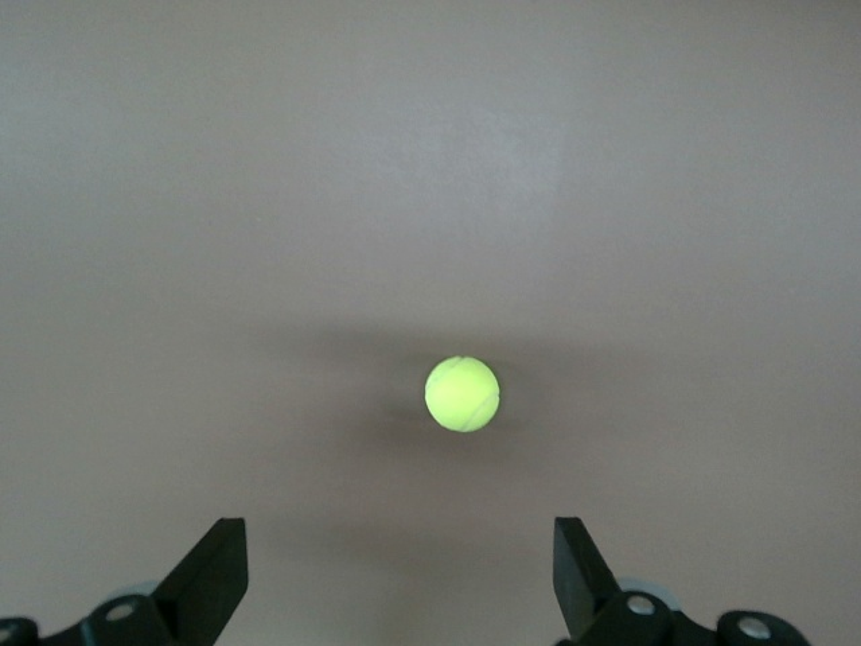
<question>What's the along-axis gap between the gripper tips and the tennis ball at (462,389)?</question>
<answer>280 mm</answer>
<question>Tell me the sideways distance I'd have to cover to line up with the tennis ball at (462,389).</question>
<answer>Right: 33 mm</answer>
